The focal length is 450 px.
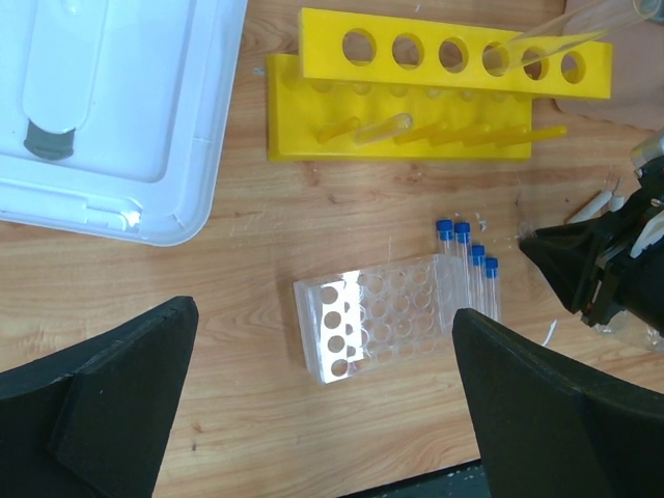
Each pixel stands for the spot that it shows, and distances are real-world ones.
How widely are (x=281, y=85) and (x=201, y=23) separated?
6.9 centimetres

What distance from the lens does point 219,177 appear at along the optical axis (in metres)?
0.332

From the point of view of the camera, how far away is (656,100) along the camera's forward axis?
33.2 centimetres

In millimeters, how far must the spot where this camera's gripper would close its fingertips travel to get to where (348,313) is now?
210

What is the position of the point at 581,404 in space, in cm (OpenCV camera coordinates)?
(4.2, 2.6, 7.5)

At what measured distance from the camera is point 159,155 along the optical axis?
31.3cm

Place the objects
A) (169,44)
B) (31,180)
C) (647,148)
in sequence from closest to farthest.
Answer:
(647,148) < (31,180) < (169,44)

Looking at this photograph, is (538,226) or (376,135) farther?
(538,226)

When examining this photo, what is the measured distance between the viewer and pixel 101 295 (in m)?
0.313

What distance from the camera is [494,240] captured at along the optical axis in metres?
0.413

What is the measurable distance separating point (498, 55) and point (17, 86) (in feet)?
1.022

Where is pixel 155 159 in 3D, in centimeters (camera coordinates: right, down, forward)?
(-12.5, -6.3, 31.3)

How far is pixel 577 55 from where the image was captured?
1.032ft

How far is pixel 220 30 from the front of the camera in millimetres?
313

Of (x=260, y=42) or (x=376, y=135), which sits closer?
(x=376, y=135)

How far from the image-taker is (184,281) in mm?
330

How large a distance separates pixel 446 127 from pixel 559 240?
0.131m

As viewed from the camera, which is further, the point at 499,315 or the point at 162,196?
the point at 499,315

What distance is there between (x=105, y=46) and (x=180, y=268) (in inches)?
6.27

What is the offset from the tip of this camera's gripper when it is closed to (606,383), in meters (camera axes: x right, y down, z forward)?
(0.055, 0.005, -0.065)

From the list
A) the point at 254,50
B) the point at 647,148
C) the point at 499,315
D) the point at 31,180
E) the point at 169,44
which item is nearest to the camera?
the point at 647,148

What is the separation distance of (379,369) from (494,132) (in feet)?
0.716

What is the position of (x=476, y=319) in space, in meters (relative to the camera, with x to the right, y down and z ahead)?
(0.041, 0.020, 0.128)

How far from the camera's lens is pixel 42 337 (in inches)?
11.93

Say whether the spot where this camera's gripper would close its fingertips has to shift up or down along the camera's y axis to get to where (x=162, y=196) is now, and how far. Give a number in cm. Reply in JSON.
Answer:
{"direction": "up", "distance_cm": 5.7}

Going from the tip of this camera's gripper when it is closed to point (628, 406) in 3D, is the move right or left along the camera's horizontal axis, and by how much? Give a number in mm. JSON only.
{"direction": "right", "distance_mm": 49}

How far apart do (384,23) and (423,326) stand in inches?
9.54
